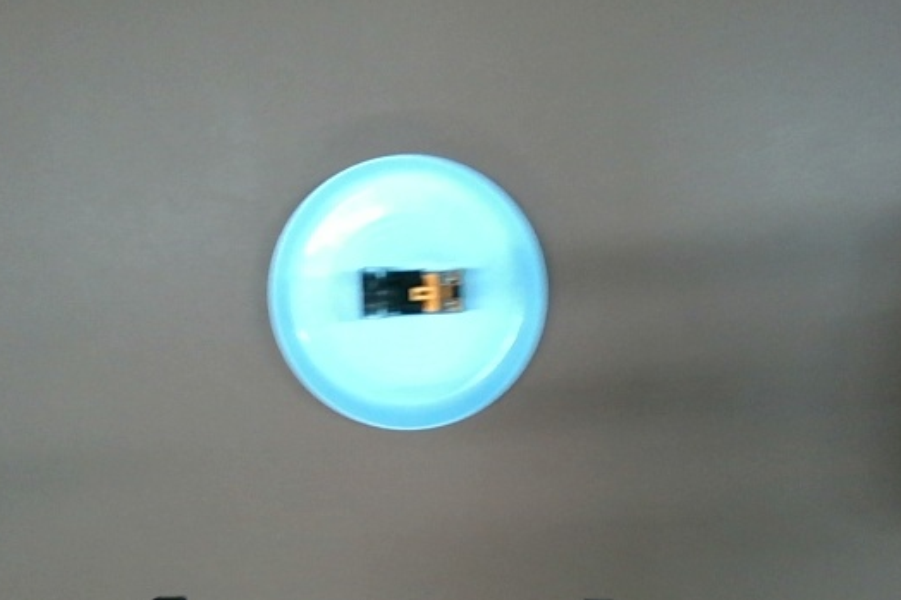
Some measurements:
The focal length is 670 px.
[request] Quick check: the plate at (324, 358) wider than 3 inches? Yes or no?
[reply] yes
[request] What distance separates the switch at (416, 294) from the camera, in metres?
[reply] Maybe 0.434 metres.
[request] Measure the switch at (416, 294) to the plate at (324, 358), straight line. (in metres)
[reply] approx 0.087 metres
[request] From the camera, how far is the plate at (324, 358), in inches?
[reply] Close to 18.7 inches.
